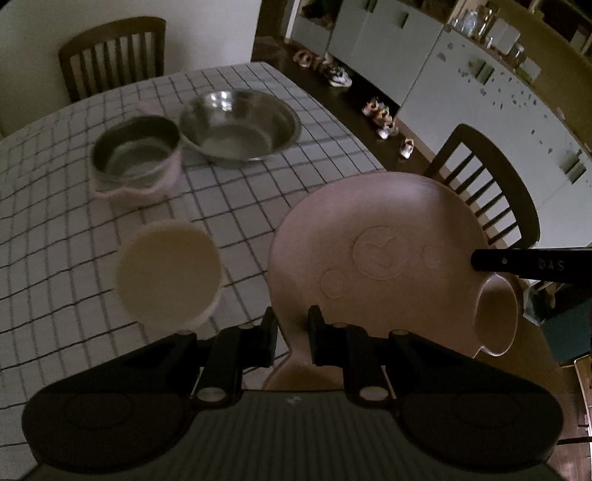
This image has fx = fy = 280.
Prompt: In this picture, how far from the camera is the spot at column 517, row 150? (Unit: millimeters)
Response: 1199

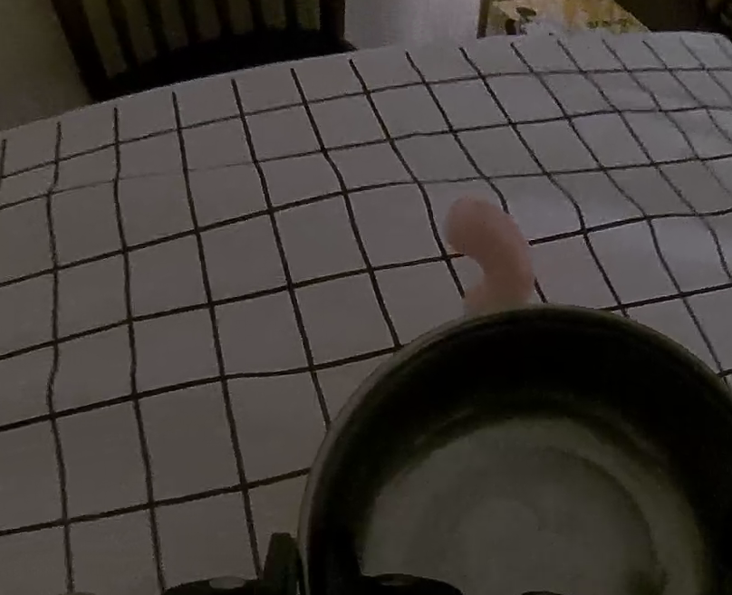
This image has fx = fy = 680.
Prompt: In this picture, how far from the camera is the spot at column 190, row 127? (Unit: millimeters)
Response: 388

